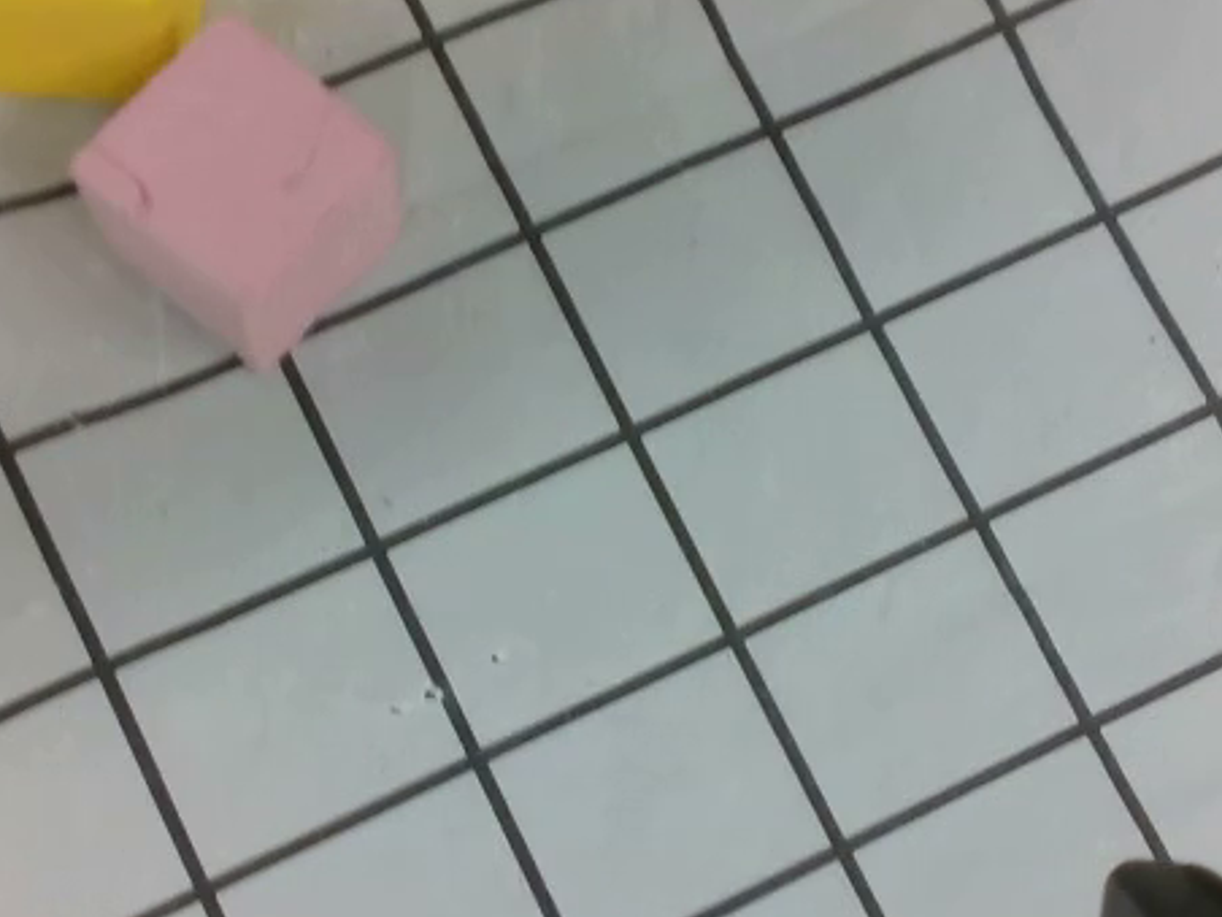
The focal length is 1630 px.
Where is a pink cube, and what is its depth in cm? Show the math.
Location: (236, 182)
Opposite edges: (144, 89), (343, 288)
Apparent size = √((343 − 144)² + (288 − 89)²) = 281 px
Physical size ≈ 4.3 cm
Distance = focal length × physical size ÷ apparent size = 1630 × 4.3 ÷ 281 = 24.9 cm
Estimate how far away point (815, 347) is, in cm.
28.7
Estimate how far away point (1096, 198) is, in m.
0.295
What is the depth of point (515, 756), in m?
0.271
